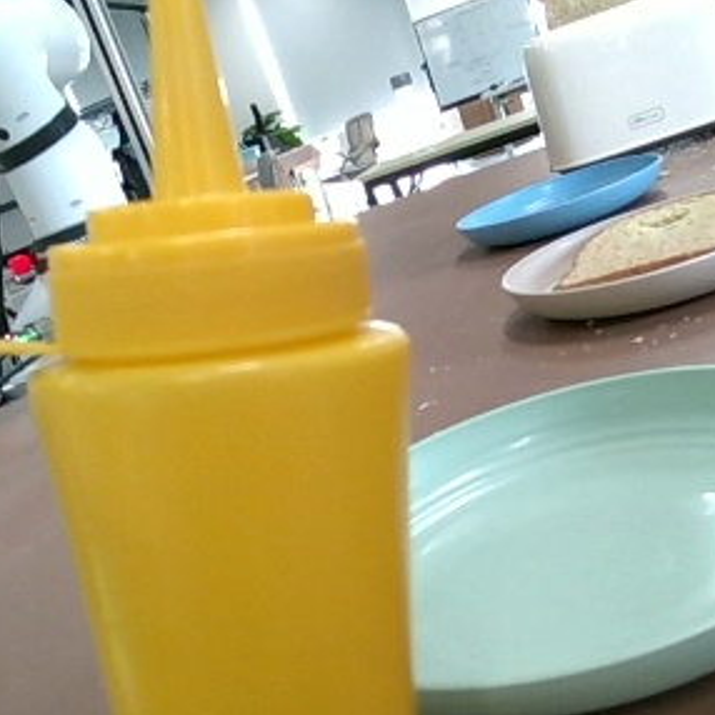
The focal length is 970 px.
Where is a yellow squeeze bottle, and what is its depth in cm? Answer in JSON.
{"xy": [223, 411], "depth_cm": 8.5}
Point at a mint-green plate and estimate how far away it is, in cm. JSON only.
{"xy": [623, 531], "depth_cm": 32.0}
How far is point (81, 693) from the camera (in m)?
0.357
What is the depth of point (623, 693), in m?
0.223
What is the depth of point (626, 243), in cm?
62.6
